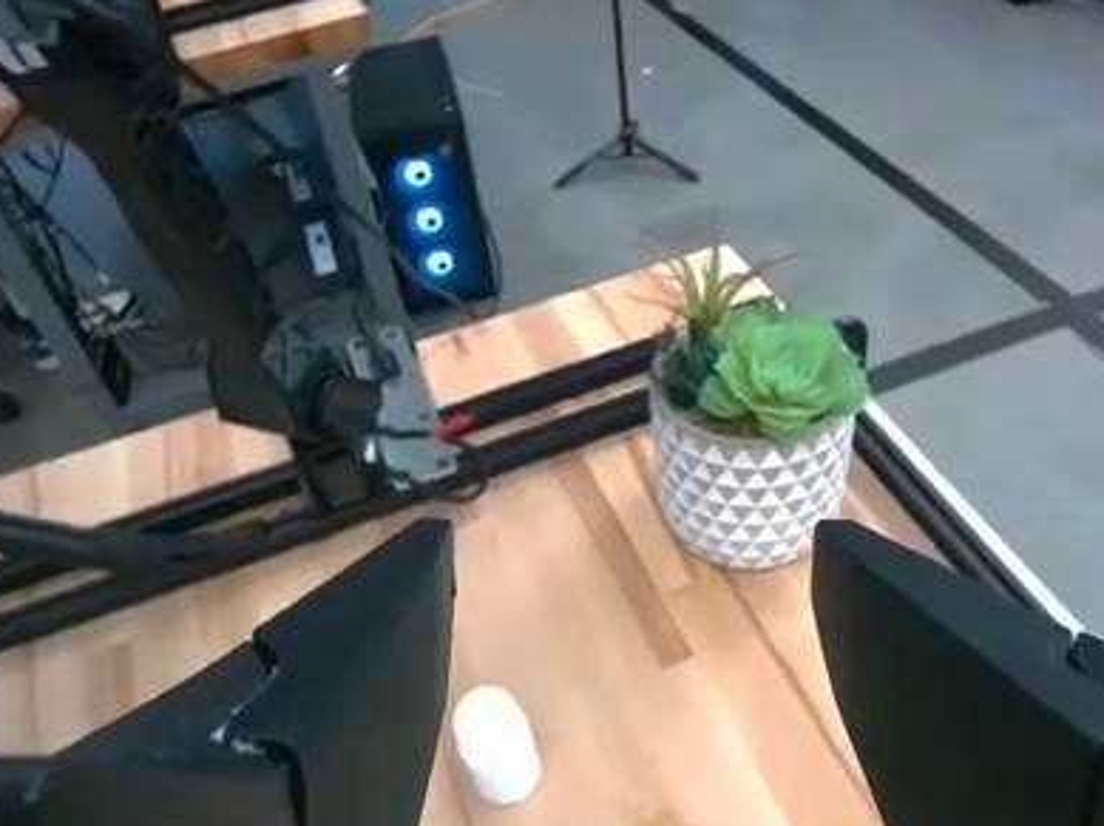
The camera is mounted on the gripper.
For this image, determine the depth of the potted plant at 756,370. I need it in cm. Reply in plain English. Measured from the camera, the potted plant at 756,370 is 55.0cm away.
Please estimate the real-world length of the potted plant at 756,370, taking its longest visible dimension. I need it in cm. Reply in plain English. At full length, the potted plant at 756,370 measures close to 18.1cm.
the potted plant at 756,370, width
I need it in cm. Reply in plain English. The potted plant at 756,370 measures 12.3cm across.
